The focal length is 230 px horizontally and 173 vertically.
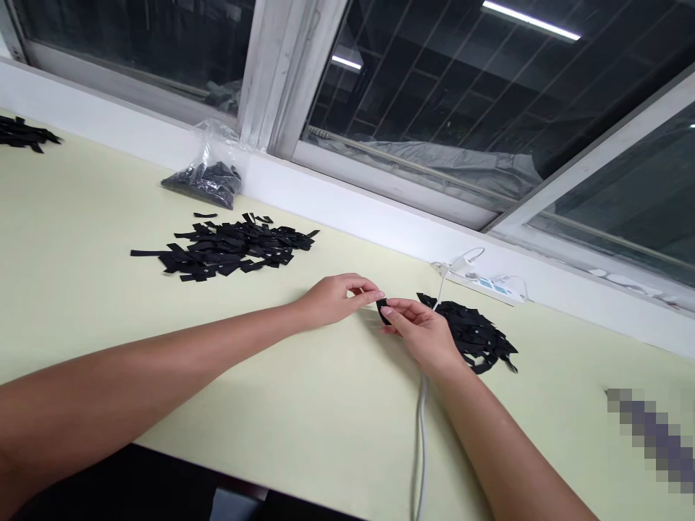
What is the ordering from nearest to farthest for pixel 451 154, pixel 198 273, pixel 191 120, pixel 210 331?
pixel 210 331 → pixel 198 273 → pixel 191 120 → pixel 451 154

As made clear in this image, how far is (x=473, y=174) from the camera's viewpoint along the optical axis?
0.818m

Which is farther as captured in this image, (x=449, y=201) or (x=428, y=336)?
(x=449, y=201)

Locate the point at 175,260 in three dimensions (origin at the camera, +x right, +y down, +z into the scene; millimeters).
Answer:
(-269, -1, 335)

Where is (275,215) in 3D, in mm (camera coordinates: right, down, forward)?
(-189, -158, 590)

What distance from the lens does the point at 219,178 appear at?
0.520 meters

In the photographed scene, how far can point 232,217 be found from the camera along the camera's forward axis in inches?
19.79

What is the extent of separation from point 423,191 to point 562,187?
299mm

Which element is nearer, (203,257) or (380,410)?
(380,410)

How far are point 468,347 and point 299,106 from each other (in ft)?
2.638

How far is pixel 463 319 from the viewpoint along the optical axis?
0.466m

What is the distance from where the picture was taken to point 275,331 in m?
0.246

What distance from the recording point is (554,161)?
96.7 centimetres

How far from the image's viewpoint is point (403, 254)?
26.69 inches

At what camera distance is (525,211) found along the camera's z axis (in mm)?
659

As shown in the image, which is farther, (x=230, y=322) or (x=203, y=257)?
(x=203, y=257)

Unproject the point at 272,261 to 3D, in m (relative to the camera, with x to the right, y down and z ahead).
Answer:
(-0.143, 0.001, 0.425)

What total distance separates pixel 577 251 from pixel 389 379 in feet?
2.530

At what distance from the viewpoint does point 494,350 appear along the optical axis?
0.458 m

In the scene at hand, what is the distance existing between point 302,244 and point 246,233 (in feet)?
0.433

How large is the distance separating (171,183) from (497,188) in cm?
96.9

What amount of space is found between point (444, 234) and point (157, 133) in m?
0.834

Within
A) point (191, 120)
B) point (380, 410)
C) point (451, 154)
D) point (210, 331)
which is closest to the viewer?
point (210, 331)
